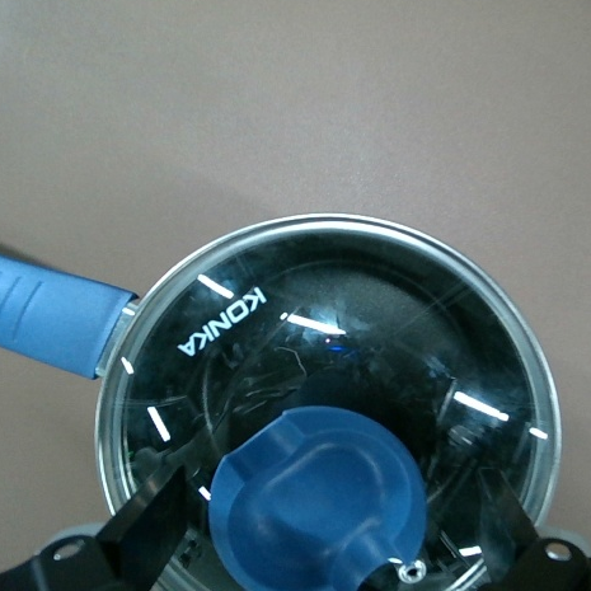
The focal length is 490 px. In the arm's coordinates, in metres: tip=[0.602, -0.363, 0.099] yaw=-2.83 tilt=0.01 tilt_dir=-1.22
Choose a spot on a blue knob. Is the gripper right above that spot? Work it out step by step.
Blue knob: at (318, 501)
Spot straight below the gripper: (332, 477)
Error right in the image ≈ -0.003 m
Error up in the image ≈ 0.005 m (measured parallel to the ground, though from here the point appears below the landing spot)
Image right, in the arm's axes = (cos(yaw), sin(yaw)) = (cos(-2.83), sin(-2.83)) = (-0.952, -0.307)
Image up, in the arm's axes = (-sin(yaw), cos(yaw)) = (0.307, -0.952)
Move = error right * image right + error up * image up = -0.003 * (-0.952, -0.307) + 0.005 * (0.307, -0.952) = (0.004, -0.004) m
Target = tip + move = (0.602, -0.363) + (0.004, -0.004) = (0.606, -0.367) m
Length of the move = sqrt(0.004^2 + (-0.004)^2) = 0.006 m
Lined up (within 0.02 m)? 0.006 < 0.02, so yes
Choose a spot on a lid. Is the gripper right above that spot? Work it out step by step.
Lid: at (355, 314)
Spot straight below the gripper: (332, 477)
Error right in the image ≈ 0.008 m
Error up in the image ≈ 0.052 m
Image right, in the arm's axes = (cos(yaw), sin(yaw)) = (cos(-2.83), sin(-2.83)) = (-0.952, -0.307)
Image up, in the arm's axes = (-sin(yaw), cos(yaw)) = (0.307, -0.952)
Move = error right * image right + error up * image up = 0.008 * (-0.952, -0.307) + 0.052 * (0.307, -0.952) = (0.008, -0.052) m
Target = tip + move = (0.602, -0.363) + (0.008, -0.052) = (0.610, -0.415) m
Length of the move = sqrt(0.008^2 + (-0.052)^2) = 0.053 m
Lined up (within 0.02 m)? 0.053 >= 0.02, so no
